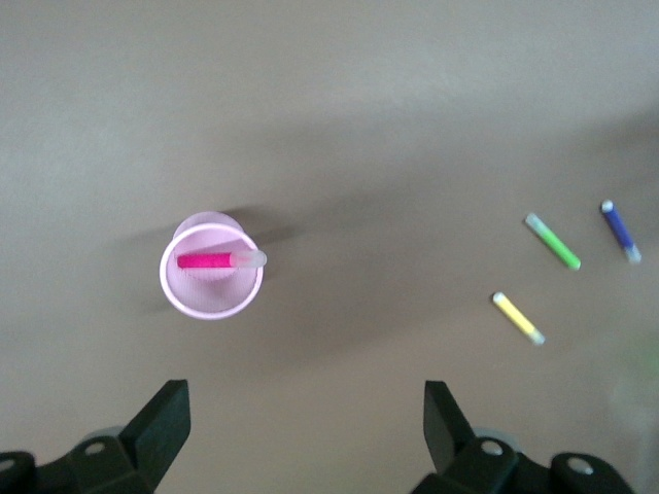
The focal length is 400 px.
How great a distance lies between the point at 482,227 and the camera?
558 mm

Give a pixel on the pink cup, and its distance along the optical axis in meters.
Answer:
(213, 289), 0.429 meters

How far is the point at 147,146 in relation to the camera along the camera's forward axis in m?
0.408

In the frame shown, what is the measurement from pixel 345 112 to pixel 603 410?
72.6 centimetres

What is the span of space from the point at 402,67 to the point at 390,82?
0.022 meters

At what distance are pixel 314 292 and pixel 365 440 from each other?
0.829 ft

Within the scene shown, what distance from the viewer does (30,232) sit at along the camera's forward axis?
0.395 m

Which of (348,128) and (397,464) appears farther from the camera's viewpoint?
(397,464)

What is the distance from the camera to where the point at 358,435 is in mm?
581

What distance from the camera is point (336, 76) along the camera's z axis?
448 mm

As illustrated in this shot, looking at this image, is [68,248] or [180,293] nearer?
[180,293]

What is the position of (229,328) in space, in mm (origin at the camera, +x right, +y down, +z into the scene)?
(-125, 94, 483)

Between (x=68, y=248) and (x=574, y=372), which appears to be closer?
(x=68, y=248)

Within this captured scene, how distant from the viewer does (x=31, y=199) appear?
0.388m

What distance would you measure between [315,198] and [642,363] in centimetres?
70.7

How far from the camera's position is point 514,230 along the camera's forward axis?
575 mm

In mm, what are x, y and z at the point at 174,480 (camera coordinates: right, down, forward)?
(-203, 295, 509)

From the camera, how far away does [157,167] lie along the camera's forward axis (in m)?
0.415
